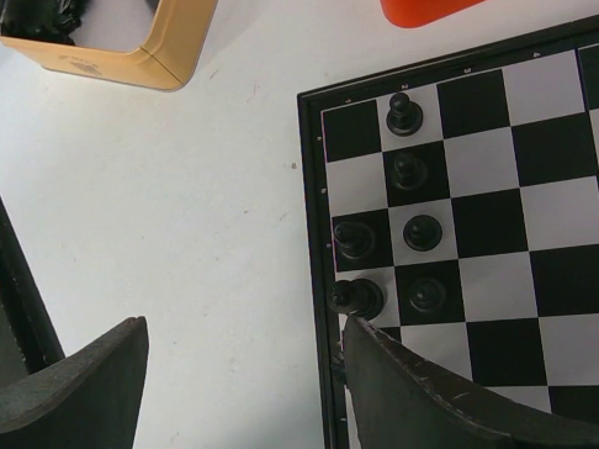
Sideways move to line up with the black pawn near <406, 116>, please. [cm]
9.4 cm right
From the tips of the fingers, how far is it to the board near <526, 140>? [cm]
~21.1 cm
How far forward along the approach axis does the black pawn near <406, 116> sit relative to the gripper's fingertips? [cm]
~16.7 cm
